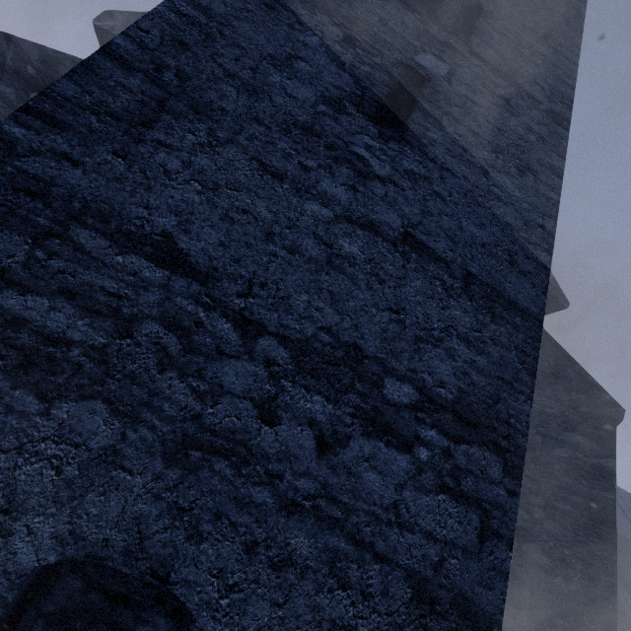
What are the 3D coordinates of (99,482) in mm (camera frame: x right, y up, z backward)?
(-886, -684, -1292)

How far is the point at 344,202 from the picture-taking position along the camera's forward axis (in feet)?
6.83

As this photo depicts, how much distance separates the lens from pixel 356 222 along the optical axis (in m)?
2.06

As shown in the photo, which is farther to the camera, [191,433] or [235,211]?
[235,211]

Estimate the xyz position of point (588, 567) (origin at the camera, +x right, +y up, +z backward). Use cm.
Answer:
(319, -295, -369)

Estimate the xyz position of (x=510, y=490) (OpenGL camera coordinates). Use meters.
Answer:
(1.13, -1.01, -1.83)

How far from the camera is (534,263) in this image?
2455mm

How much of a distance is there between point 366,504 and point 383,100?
2809 mm

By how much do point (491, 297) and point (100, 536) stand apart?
8.25 ft

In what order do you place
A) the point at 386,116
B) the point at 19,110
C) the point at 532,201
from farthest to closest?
the point at 532,201 → the point at 386,116 → the point at 19,110

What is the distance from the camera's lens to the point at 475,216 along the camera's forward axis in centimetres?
241

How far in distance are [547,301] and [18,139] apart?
756 centimetres

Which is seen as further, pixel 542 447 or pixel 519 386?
pixel 542 447

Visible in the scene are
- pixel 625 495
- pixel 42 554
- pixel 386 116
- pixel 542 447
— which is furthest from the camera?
pixel 625 495

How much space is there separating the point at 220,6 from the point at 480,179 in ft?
7.65

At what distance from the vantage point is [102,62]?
1.86 m

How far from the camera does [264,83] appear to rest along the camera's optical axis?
7.15ft

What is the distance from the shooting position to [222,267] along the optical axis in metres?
1.71

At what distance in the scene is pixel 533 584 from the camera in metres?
3.75

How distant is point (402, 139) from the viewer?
2.42m

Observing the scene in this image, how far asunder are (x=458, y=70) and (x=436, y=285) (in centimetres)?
228

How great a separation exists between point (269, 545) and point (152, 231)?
1624 millimetres
